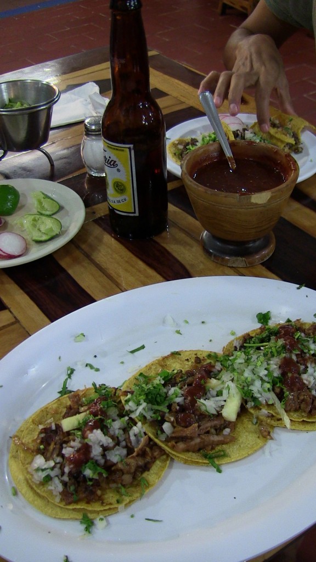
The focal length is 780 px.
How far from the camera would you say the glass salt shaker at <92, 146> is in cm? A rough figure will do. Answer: 97 cm
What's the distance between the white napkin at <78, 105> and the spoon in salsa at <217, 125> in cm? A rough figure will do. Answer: 37 cm
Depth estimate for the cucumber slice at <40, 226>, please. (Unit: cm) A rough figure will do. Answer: 89 cm
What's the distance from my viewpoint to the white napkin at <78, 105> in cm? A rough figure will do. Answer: 117 cm
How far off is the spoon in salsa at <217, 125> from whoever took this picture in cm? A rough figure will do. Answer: 86 cm
